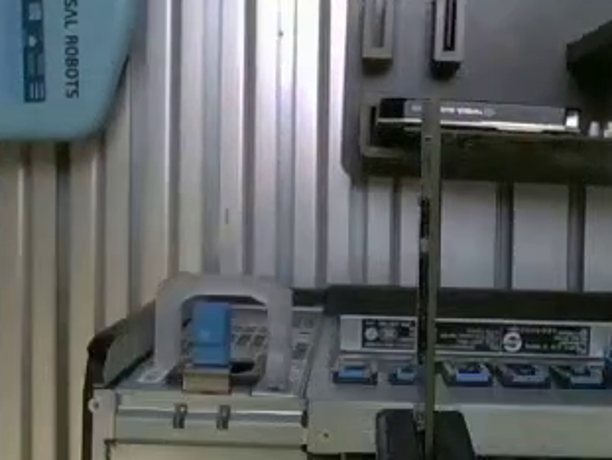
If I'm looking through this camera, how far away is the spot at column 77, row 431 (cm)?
About 43.0cm
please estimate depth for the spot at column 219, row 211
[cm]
About 42.2cm
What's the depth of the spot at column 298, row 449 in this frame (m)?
About 0.257m
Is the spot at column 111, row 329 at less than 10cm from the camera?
No
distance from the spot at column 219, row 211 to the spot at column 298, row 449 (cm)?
About 18.9cm
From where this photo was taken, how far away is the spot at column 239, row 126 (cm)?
About 41.9cm
